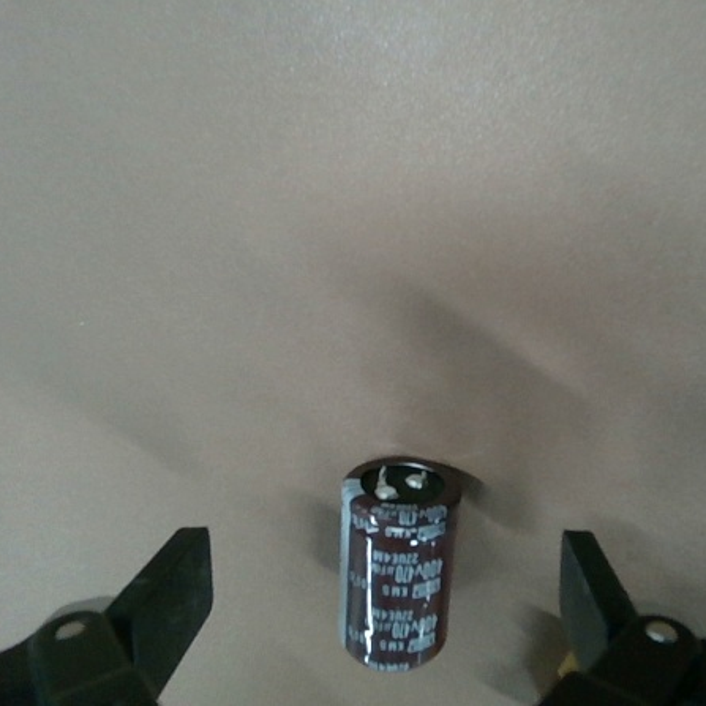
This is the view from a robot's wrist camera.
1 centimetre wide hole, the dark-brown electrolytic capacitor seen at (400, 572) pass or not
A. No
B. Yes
A
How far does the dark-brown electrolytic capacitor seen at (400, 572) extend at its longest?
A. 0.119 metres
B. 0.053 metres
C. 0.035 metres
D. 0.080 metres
B
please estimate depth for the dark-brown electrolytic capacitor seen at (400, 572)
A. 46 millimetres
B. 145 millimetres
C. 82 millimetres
B
